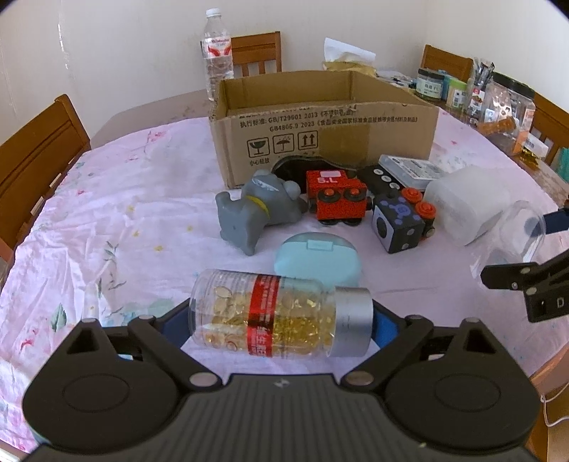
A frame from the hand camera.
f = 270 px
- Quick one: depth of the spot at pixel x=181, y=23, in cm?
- 87.1 centimeters.
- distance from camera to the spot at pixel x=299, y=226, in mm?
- 221 millimeters.
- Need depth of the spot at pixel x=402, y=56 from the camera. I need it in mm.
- 1193 millimeters.
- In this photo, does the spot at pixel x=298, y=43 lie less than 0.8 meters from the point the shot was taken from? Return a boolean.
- False
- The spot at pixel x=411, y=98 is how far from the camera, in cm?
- 27.9 centimeters.
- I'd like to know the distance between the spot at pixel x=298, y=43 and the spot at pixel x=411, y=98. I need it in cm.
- 114.5 centimeters.
